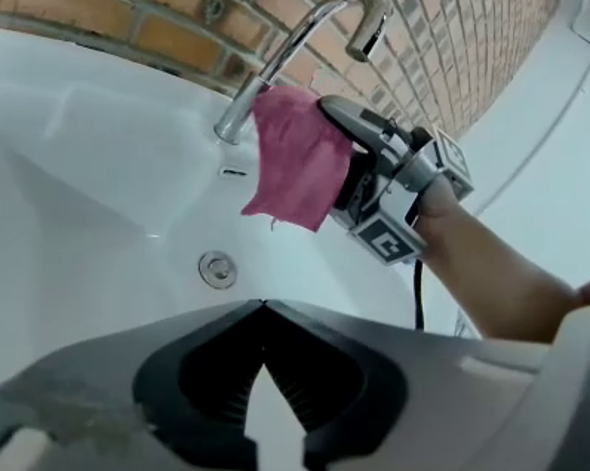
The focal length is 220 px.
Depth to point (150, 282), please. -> 9.6 inches
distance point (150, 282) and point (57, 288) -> 4.3 inches
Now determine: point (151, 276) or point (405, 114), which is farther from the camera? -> Point (405, 114)
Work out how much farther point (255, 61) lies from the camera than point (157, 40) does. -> 4.0 inches
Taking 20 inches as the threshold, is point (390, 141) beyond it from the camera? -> Nope
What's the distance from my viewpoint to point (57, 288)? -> 6.3 inches
